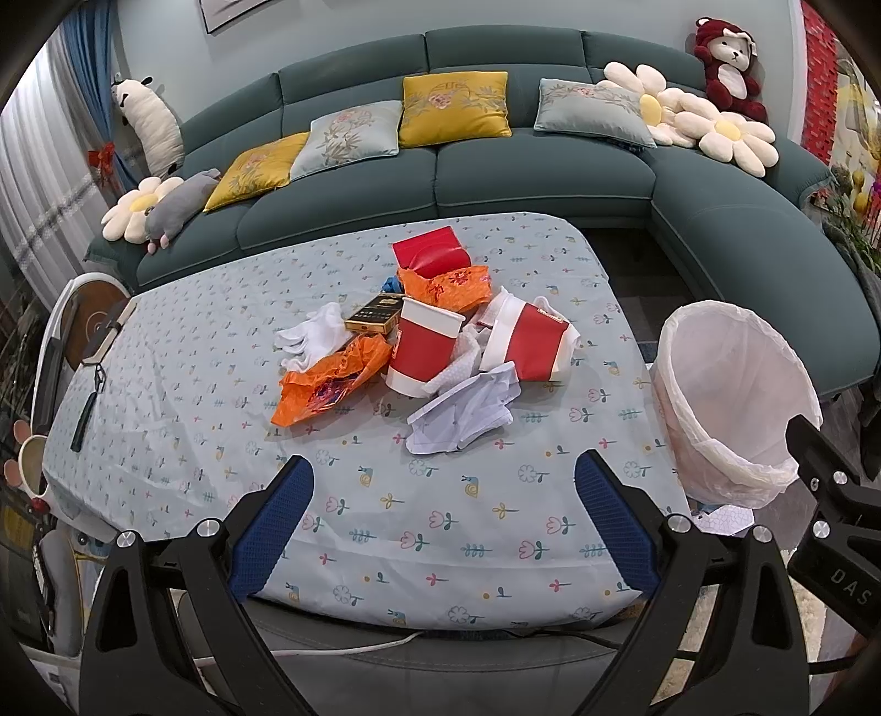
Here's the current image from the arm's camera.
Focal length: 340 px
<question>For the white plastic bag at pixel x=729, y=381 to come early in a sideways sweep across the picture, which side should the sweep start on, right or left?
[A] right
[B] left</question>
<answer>A</answer>
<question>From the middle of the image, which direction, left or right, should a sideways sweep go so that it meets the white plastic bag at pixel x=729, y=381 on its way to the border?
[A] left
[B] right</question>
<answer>B</answer>
